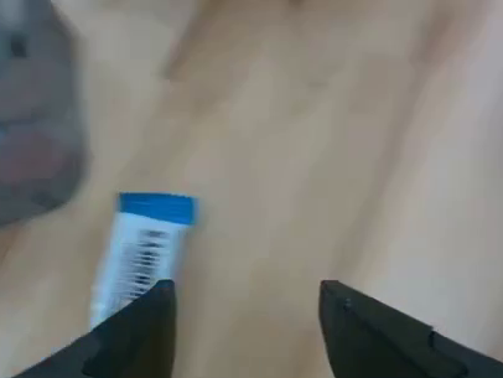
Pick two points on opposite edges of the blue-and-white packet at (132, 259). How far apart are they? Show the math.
True size ~ 3.1 cm
Edge pixels: (105, 252), (176, 271)
Size in the image = sqrt((176 - 105)**2 + (271 - 252)**2) = 73 px
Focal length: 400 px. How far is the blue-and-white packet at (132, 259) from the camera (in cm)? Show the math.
Distance = focal length * true size / size in the image = 400 * 3.1 / 73 = 17.0 cm
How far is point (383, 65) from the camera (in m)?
0.178
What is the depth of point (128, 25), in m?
0.215
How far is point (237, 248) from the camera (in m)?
0.169
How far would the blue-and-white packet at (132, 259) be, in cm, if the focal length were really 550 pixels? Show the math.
Distance = focal length * true size / size in the image = 550 * 3.1 / 73 = 23.4 cm
